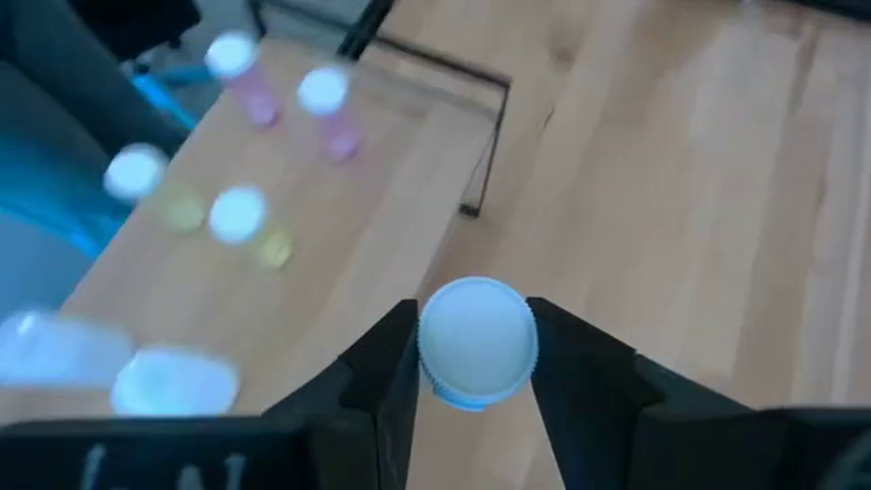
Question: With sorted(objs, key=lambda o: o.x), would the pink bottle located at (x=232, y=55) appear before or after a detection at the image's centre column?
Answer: before

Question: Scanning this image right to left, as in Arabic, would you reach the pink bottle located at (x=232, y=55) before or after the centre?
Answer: after

